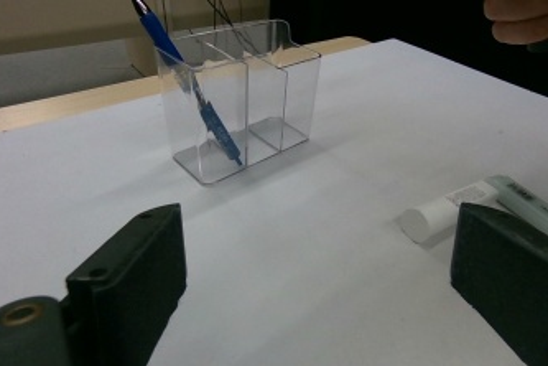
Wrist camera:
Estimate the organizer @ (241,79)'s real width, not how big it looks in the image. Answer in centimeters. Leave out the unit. 13.3
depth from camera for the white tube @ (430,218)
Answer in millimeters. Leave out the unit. 256
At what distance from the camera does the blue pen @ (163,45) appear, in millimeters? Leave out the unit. 258
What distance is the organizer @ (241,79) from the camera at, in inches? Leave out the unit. 10.2
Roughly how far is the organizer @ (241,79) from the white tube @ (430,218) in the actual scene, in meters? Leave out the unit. 0.169
